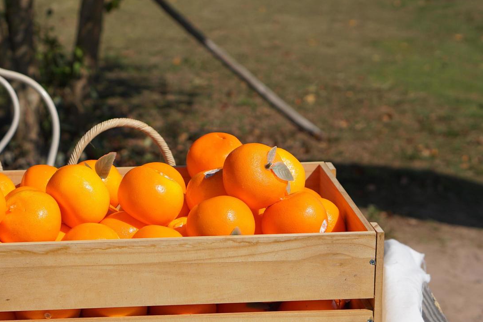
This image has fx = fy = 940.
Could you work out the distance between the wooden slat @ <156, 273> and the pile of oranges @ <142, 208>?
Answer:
111 mm.
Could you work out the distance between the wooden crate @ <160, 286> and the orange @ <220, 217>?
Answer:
104 mm.
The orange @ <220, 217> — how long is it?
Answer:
74 mm.
